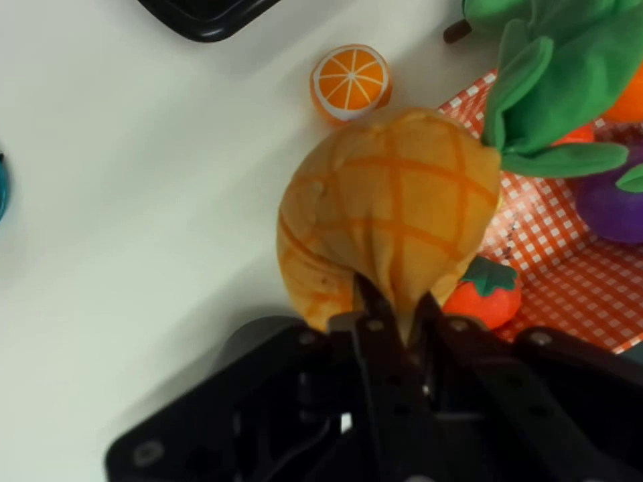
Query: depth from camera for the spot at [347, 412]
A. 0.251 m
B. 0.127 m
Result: B
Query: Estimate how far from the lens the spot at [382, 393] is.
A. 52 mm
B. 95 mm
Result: B
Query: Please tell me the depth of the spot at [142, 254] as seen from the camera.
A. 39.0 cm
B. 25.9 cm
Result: A
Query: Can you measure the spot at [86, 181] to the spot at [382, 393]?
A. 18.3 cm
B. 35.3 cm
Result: B
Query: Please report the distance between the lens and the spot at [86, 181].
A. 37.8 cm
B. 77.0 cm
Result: A
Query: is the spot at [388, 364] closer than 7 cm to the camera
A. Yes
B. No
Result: B
